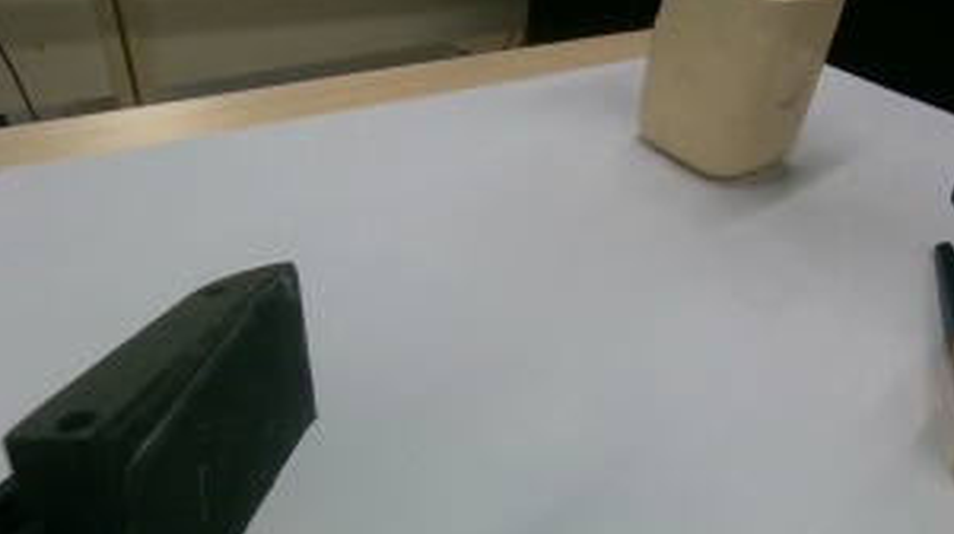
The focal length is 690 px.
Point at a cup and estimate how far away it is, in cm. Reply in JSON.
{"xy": [745, 23], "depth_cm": 35.1}
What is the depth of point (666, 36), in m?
0.39
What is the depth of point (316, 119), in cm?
40.6
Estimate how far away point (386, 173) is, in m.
0.36
